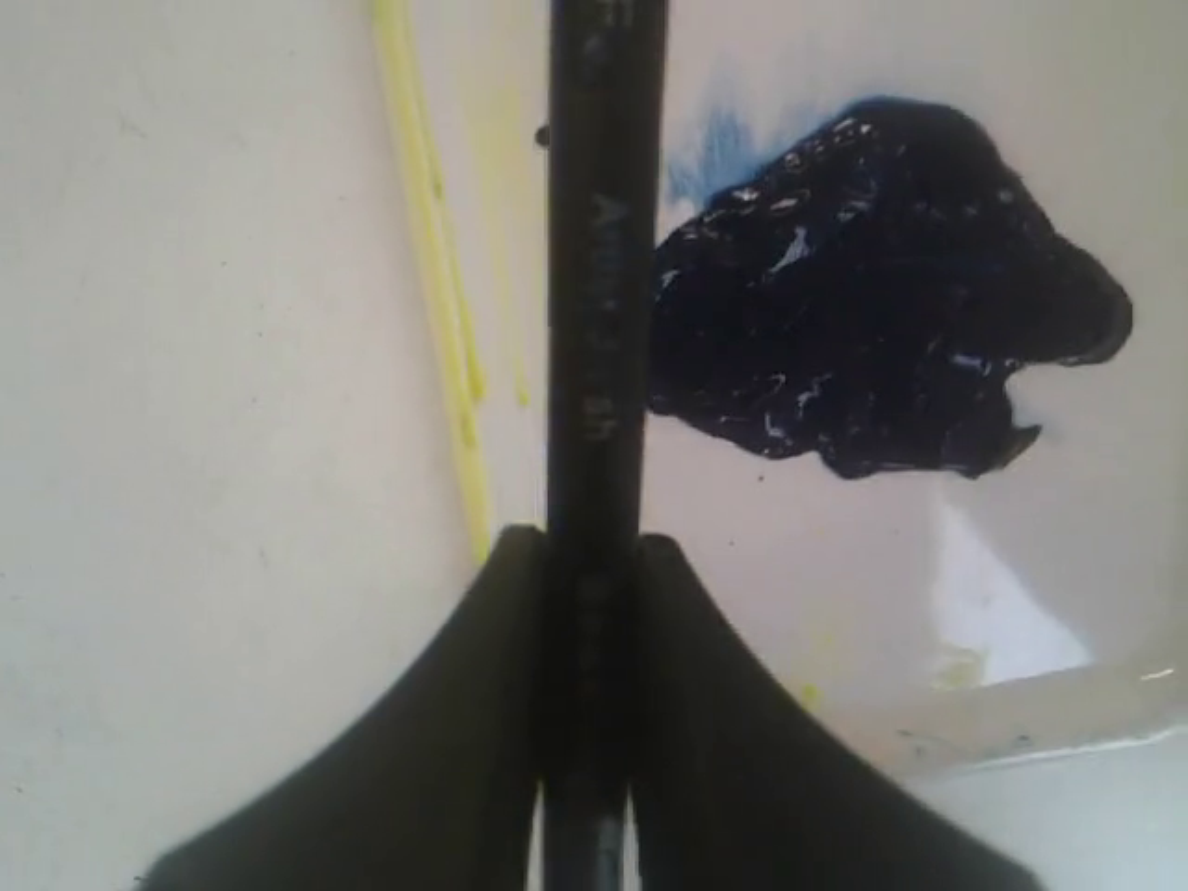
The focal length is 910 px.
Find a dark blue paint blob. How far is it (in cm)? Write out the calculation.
Position in the image: (856, 296)
Opposite edges: (733, 442), (1024, 185)
Span in pixels = √((1024 − 733)² + (442 − 185)²) = 388 px
Physical span ≈ 9.0 cm
Depth = focal length × physical span ÷ span in pixels = 910 × 9.0 ÷ 388 = 21.1 cm
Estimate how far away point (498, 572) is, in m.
0.103
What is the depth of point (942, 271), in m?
0.210
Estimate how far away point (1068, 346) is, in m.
0.229
